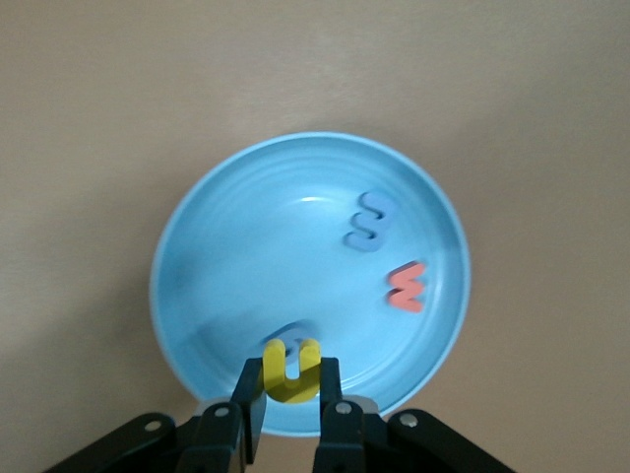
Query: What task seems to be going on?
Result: The gripper seems to be picking up a letter from the plate or placing one onto it.
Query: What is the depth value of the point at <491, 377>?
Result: 0.295 m.
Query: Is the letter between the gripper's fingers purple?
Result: No, the letter between the gripper's fingers is yellow.
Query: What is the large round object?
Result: A blue plate
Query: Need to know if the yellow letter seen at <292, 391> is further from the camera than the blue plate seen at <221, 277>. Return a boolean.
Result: False
